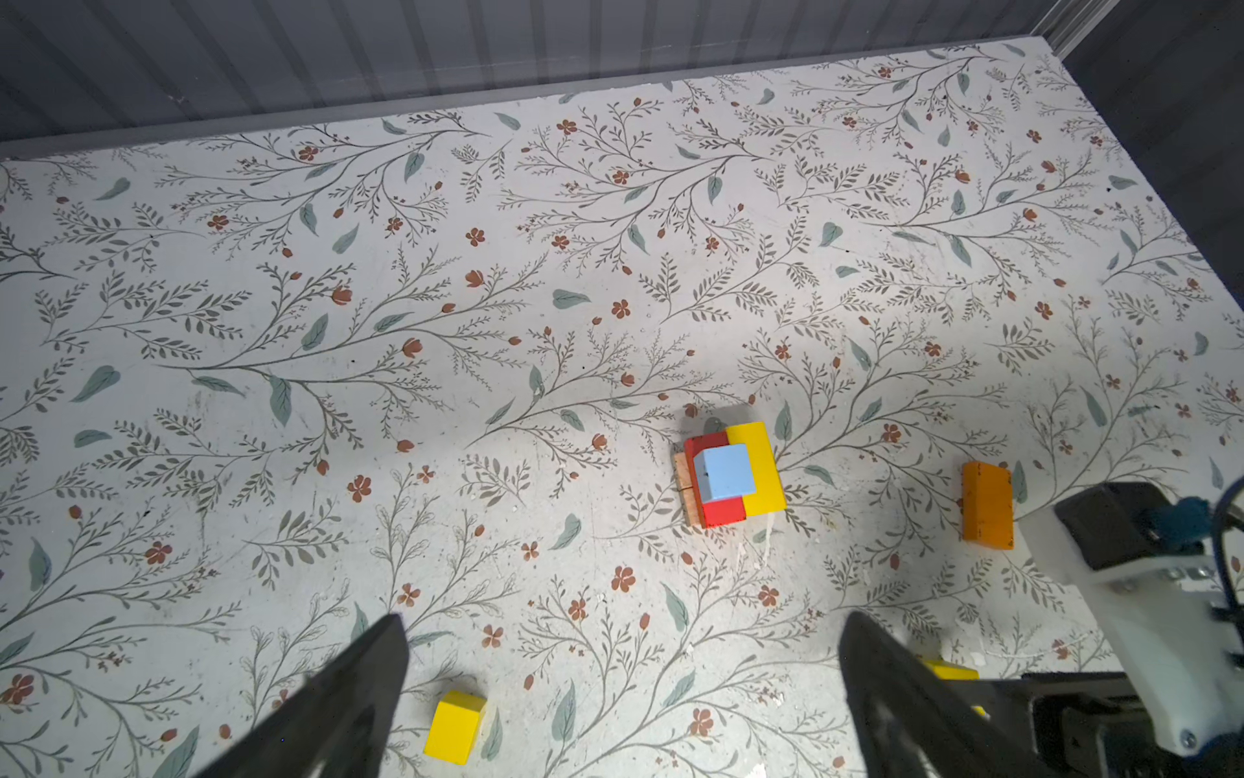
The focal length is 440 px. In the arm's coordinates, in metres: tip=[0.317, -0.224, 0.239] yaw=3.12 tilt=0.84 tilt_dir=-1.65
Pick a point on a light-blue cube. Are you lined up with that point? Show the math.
Light-blue cube: at (723, 465)
Where the gripper would land if lowered vertically: (595, 595)
Error right in the image ≈ 0.078 m
Error up in the image ≈ 0.073 m
Image right, in the arm's axes = (cos(yaw), sin(yaw)) = (cos(3.12), sin(3.12)) = (-1.000, 0.022)
Image up, in the arm's axes = (-sin(yaw), cos(yaw)) = (-0.022, -1.000)
Move = error right · image right + error up · image up = 0.078 · (-1.000, 0.022) + 0.073 · (-0.022, -1.000) = (-0.080, -0.071) m
New position = tip + move = (0.317, -0.224) + (-0.080, -0.071) = (0.237, -0.295) m
Distance to move = √((-0.080)² + (-0.071)²) = 0.107 m
Lined up (within 0.02 m)? 0.107 ≥ 0.02, so no
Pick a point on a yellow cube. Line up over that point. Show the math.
Yellow cube: at (460, 708)
Where the gripper would land if lowered vertically: (595, 595)
Error right in the image ≈ -0.080 m
Error up in the image ≈ -0.056 m
Image right, in the arm's axes = (cos(yaw), sin(yaw)) = (cos(3.12), sin(3.12)) = (-1.000, 0.022)
Image up, in the arm's axes = (-sin(yaw), cos(yaw)) = (-0.022, -1.000)
Move = error right · image right + error up · image up = -0.080 · (-1.000, 0.022) + (-0.056) · (-0.022, -1.000) = (0.081, 0.054) m
New position = tip + move = (0.317, -0.224) + (0.081, 0.054) = (0.398, -0.170) m
Distance to move = √(0.081² + 0.054²) = 0.097 m
Lined up before the move (within 0.02 m)? 0.097 ≥ 0.02, so no
